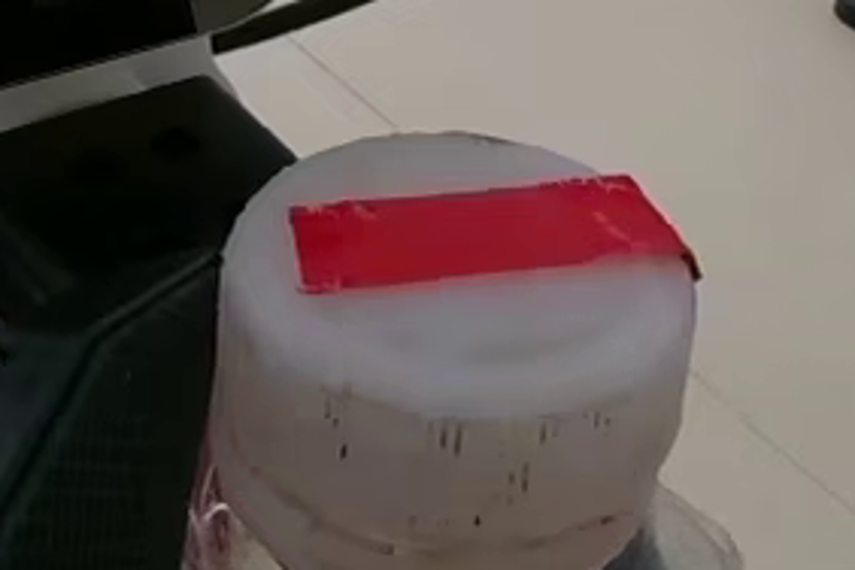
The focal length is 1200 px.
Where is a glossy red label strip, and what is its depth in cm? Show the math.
Location: (559, 222)
Edges: (296, 242), (672, 224)
Apparent size = √((672 − 296)² + (242 − 224)²) = 376 px
Actual size ≈ 3.4 cm
Depth = focal length × actual size / apparent size = 1200 × 3.4 / 376 = 10.9 cm
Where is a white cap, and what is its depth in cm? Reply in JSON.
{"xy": [438, 447], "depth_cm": 9.2}
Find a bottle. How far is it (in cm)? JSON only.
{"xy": [447, 553], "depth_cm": 9.8}
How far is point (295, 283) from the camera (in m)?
0.099
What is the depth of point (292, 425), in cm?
9.5
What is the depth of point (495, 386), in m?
0.092
